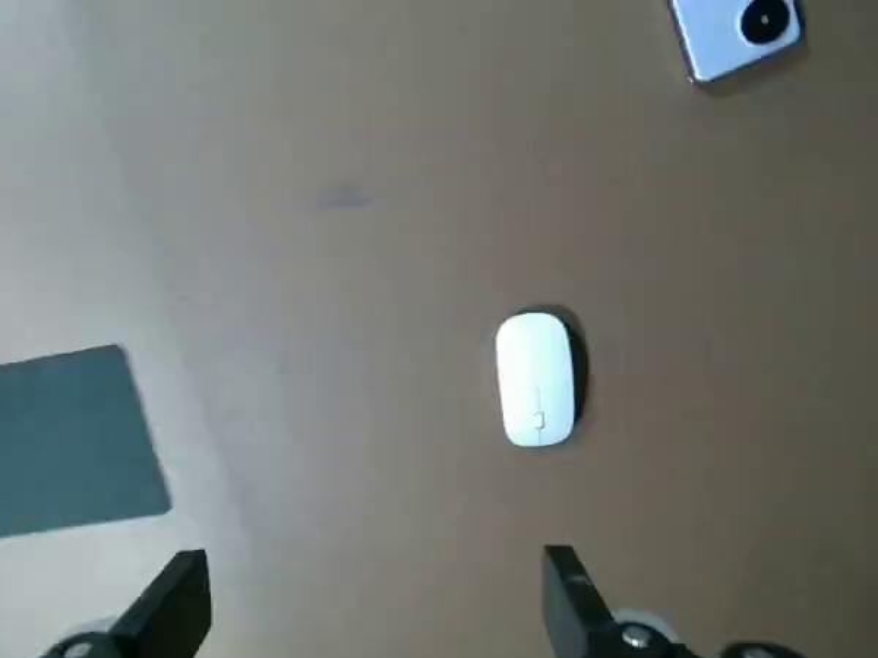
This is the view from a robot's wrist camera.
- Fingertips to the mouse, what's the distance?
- 12.5 inches
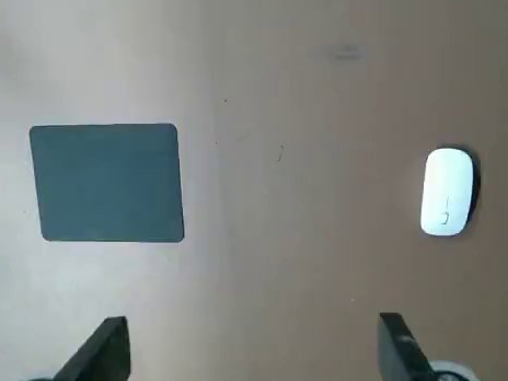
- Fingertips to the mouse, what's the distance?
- 16.5 inches
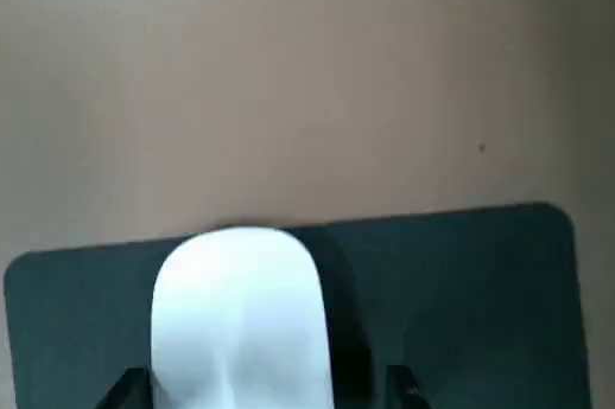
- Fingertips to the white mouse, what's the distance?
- 0.8 inches
